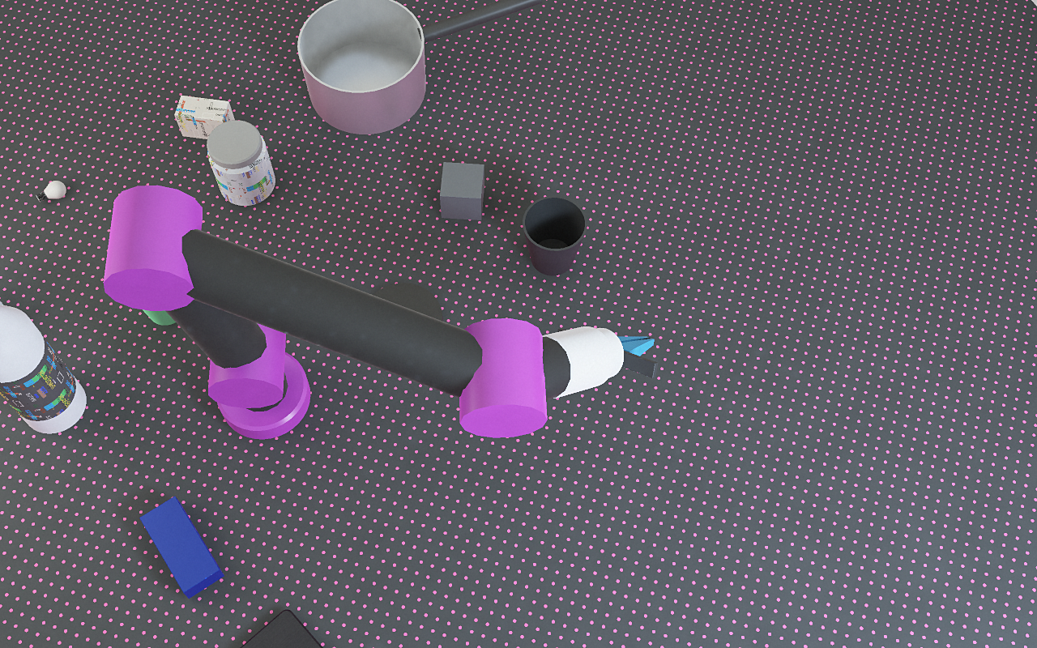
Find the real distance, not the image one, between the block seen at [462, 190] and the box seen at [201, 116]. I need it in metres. 0.37
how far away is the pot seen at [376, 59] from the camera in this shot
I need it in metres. 1.69
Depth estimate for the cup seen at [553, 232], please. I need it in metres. 1.54
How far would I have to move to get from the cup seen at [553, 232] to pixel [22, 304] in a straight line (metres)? 0.69
